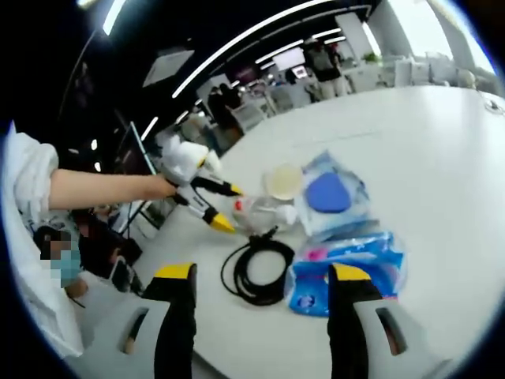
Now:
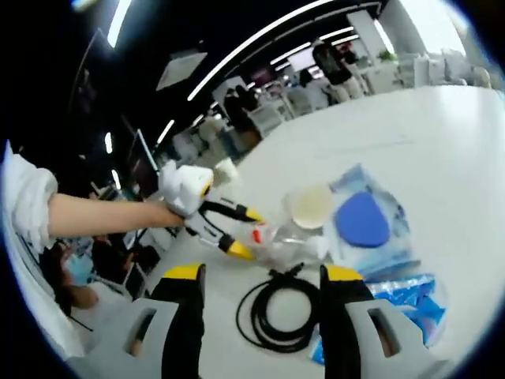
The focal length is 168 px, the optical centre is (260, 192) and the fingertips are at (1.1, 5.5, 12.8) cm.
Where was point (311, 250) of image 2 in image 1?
[283, 217]
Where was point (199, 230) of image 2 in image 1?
[189, 199]
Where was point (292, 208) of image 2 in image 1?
[268, 185]
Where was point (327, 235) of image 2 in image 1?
[298, 205]
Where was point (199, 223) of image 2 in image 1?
[190, 194]
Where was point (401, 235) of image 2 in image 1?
[361, 202]
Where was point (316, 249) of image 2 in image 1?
[286, 215]
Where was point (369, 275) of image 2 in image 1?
[331, 231]
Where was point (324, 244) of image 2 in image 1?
[292, 211]
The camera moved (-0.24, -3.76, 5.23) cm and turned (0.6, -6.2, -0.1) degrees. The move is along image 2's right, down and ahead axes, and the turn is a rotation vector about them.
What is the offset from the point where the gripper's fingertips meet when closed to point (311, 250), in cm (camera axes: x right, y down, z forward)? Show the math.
Match in image 1: (283, 217)
Lens distortion: too large to triangulate
Depth ≈ 19.9 cm
Right of the camera ≈ 6.5 cm
Down from the camera ≈ 7.4 cm
From the fingertips = (right, down, depth) - fingertips = (6.5, 7.4, 19.9) - (1.1, 5.5, 12.8) = (5.4, 1.9, 7.1) cm
If I closed now, would that point be between the fingertips? no
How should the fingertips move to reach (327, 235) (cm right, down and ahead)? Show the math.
Match in image 1: (298, 205)
Lens distortion: too large to triangulate
Depth ≈ 23.1 cm
Right of the camera ≈ 10.0 cm
Down from the camera ≈ 6.4 cm
From the fingertips = (right, down, depth) - fingertips = (10.0, 6.4, 23.1) - (1.1, 5.5, 12.8) = (8.9, 0.9, 10.3) cm
If I closed now, would that point be between the fingertips? no
